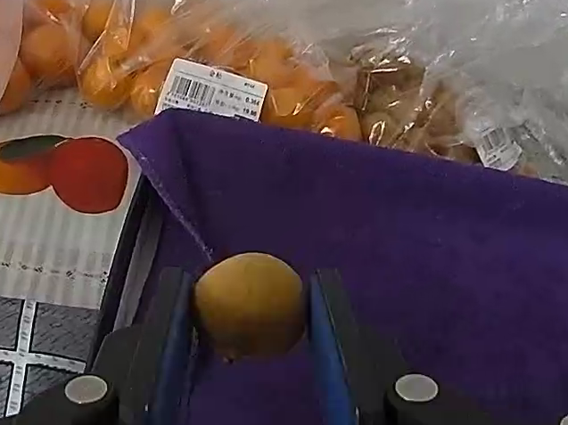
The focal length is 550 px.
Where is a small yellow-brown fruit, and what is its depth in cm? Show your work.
Location: (249, 300)
Opposite edges: (245, 253), (256, 357)
Size in the image = √((256 - 245)² + (357 - 253)²) = 105 px
Actual size ≈ 2.3 cm
Distance = focal length × actual size / size in the image = 550 × 2.3 / 105 = 12.0 cm
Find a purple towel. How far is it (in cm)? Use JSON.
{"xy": [436, 241], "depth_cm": 28.3}
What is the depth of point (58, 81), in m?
0.319
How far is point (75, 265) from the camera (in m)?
0.242
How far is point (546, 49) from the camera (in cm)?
33.2
